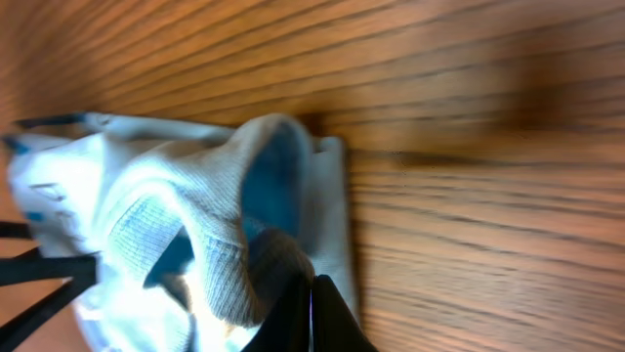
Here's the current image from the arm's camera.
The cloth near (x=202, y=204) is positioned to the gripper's left.
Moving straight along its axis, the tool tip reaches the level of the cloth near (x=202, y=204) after 2.1 centimeters.
